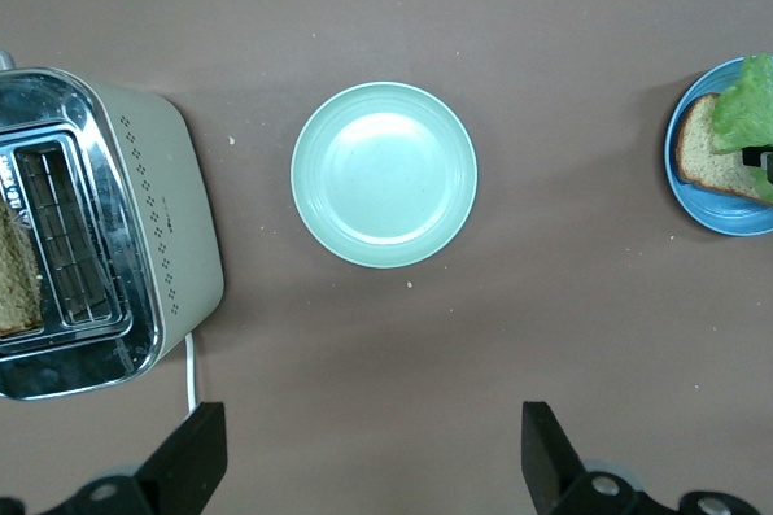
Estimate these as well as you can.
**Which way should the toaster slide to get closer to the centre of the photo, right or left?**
Right.

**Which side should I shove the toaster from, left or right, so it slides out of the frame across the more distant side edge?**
Left.

